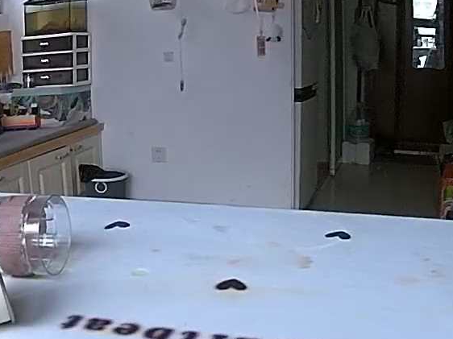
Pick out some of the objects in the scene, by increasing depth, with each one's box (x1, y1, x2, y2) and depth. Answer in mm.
- black trash bin: [78, 164, 129, 199], 3085 mm
- white box: [340, 139, 373, 166], 4405 mm

